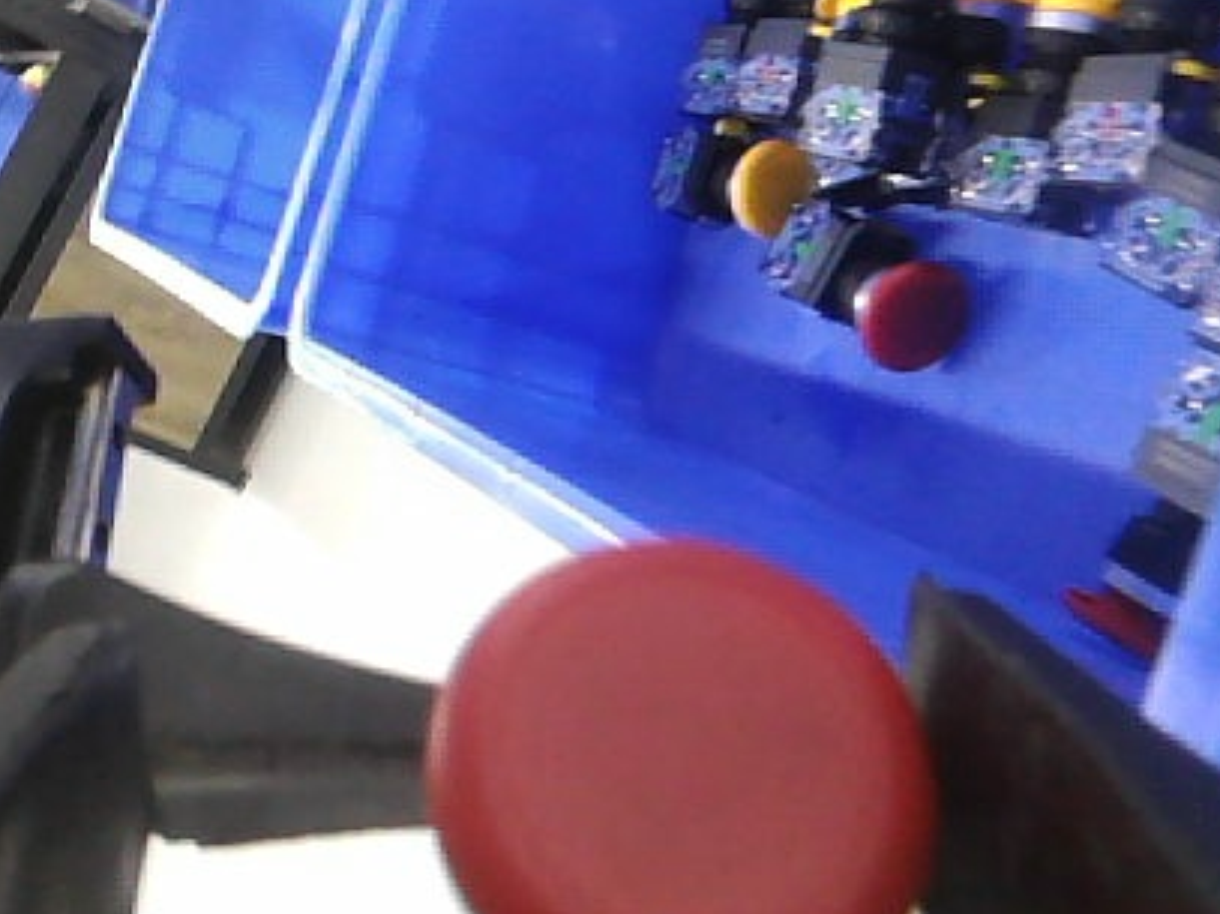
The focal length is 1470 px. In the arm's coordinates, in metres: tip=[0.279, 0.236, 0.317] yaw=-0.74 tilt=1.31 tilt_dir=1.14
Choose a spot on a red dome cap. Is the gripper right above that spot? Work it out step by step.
Red dome cap: pixel (678, 780)
Spot straight below the gripper: (526, 718)
Offset right in the image ≈ 0.010 m
Offset up in the image ≈ -0.007 m
Image right, in the arm's axes = (cos(yaw), sin(yaw)) = (cos(-0.74), sin(-0.74)) = (0.738, -0.674)
Image up, in the arm's axes = (-sin(yaw), cos(yaw)) = (0.674, 0.738)
Move = offset right × image right + offset up × image up = 0.010 × (0.738, -0.674) + (-0.007) × (0.674, 0.738) = (0.003, -0.012) m
New position = tip + move = (0.279, 0.236) + (0.003, -0.012) = (0.282, 0.224) m
Length of the move = √(0.003² + (-0.012)²) = 0.012 m
Lined up (within 0.02 m)? 0.012 < 0.02, so yes
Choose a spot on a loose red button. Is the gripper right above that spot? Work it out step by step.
Loose red button: pixel (915, 313)
Spot straight below the gripper: (526, 718)
Offset right in the image ≈ -0.090 m (measured parallel to the ground, though from here the point appears right of the landing spot)
Offset up in the image ≈ 0.286 m
Image right, in the arm's axes = (cos(yaw), sin(yaw)) = (cos(-0.74), sin(-0.74)) = (0.738, -0.674)
Image up, in the arm's axes = (-sin(yaw), cos(yaw)) = (0.674, 0.738)
Move = offset right × image right + offset up × image up = -0.090 × (0.738, -0.674) + 0.286 × (0.674, 0.738) = (0.126, 0.272) m
New position = tip + move = (0.279, 0.236) + (0.126, 0.272) = (0.405, 0.508) m
Length of the move = √(0.126² + 0.272²) = 0.300 m
Lined up (within 0.02 m)? 0.300 ≥ 0.02, so no
